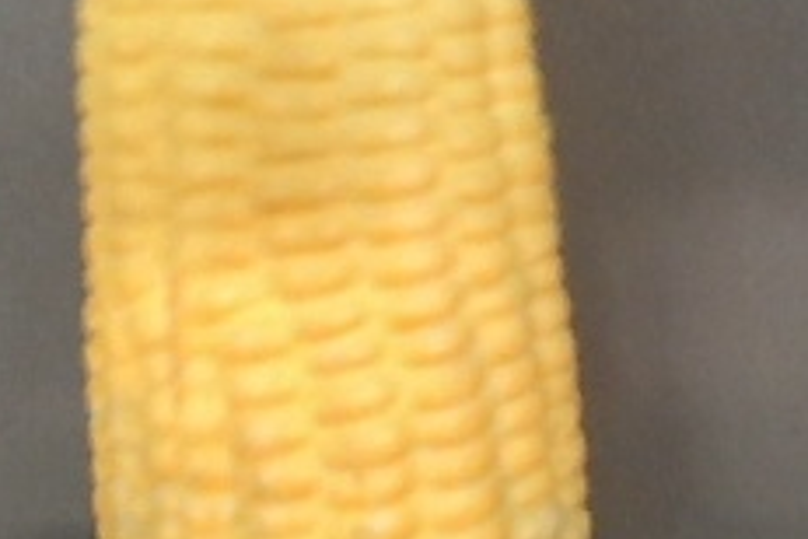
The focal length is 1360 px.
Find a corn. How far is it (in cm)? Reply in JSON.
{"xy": [330, 348], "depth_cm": 11.7}
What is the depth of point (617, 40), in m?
0.15
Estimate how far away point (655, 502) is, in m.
0.16
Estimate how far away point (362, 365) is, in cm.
11.7
